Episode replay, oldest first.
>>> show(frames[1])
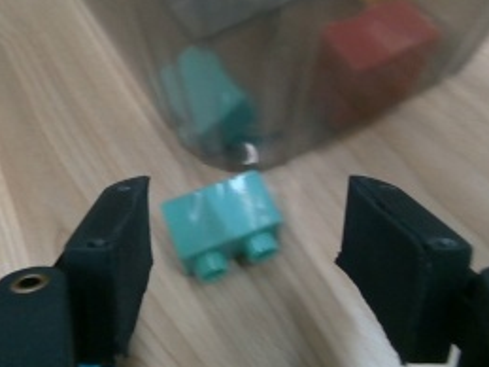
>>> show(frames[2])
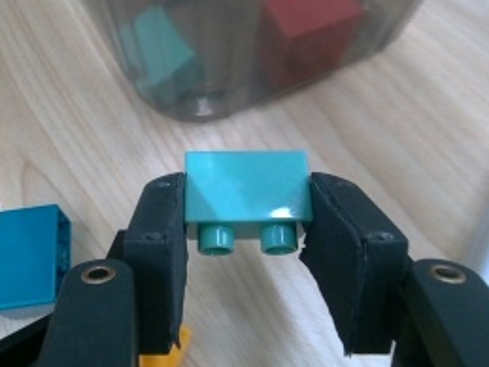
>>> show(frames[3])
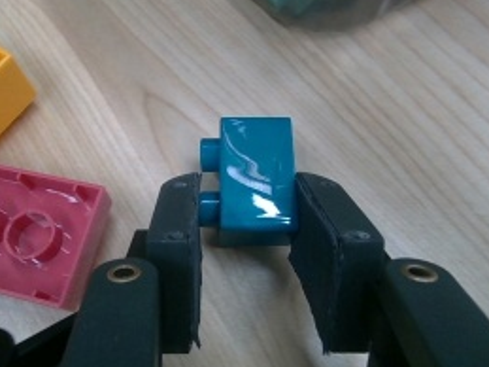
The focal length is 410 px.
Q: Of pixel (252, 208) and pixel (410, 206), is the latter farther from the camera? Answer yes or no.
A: yes
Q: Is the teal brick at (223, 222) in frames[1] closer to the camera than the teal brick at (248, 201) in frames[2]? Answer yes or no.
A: no
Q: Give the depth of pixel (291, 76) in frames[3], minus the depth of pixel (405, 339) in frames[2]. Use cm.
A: 6.5 centimeters
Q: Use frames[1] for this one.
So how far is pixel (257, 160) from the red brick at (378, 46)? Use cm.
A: 5.1 centimeters
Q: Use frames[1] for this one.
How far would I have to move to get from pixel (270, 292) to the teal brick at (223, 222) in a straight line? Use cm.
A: 2.6 centimeters
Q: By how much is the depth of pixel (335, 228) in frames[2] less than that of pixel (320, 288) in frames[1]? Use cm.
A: 4.0 centimeters
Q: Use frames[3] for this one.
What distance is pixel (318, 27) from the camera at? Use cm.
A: 14.7 centimeters
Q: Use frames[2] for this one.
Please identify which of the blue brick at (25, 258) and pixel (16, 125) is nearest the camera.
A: the blue brick at (25, 258)
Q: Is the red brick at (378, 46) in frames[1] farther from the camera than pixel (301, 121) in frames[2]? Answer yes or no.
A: no
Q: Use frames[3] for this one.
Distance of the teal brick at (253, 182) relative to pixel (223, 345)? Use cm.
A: 4.3 centimeters
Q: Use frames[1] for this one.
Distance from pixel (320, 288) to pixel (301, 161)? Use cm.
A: 4.5 centimeters
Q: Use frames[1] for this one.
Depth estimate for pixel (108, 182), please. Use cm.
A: 14.4 centimeters
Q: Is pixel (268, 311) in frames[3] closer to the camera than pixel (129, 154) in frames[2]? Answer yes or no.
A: yes
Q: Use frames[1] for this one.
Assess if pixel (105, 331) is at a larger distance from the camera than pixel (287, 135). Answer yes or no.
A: no
